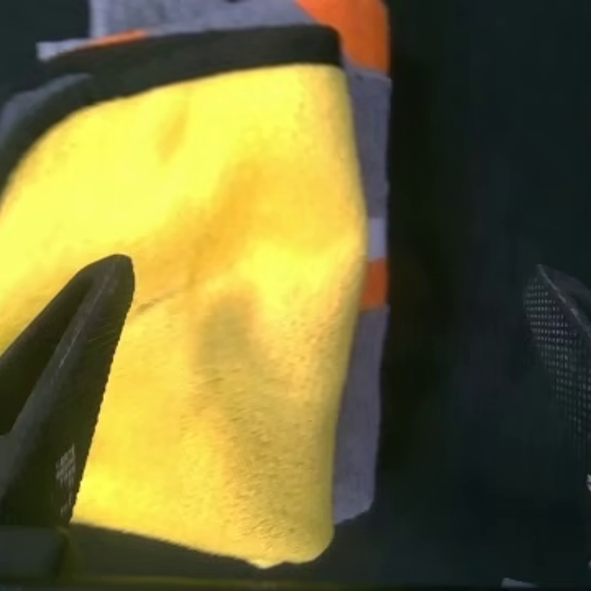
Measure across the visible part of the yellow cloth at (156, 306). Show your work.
Actual size ≈ 14.5 cm
Endpoints: (105, 526), (211, 77)
Size in the image = √((211 - 105)² + (526 - 77)²) = 461 px
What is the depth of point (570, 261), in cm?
20.2
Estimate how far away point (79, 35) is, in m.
0.23
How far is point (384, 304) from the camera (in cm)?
20.1
